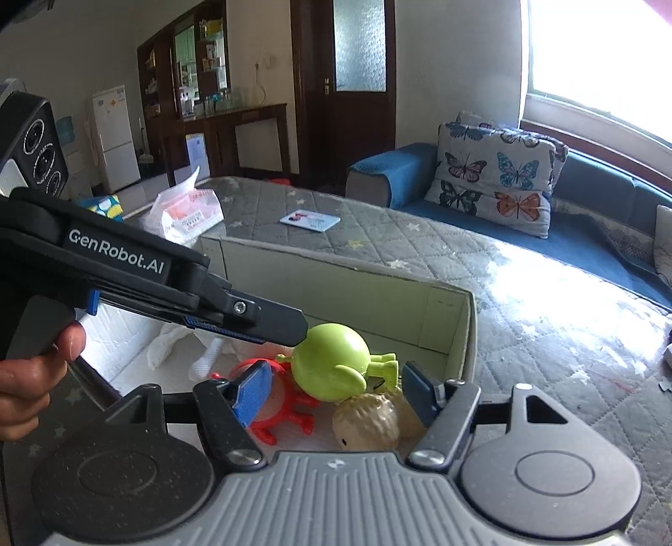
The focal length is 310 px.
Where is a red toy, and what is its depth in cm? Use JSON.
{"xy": [278, 408], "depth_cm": 18.3}
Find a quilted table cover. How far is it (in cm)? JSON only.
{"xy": [558, 329], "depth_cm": 28.2}
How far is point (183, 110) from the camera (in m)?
3.495
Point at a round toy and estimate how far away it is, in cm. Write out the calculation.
Pixel: (332, 363)
Endpoints: (320, 400), (359, 334)
Apparent size = sqrt((359 - 320)**2 + (400 - 334)**2) = 77 px
Physical size ~ 4.7 cm
Distance = focal length * physical size / apparent size = 310 * 4.7 / 77 = 18.9 cm
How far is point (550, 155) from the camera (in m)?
1.089
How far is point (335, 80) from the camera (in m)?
2.122
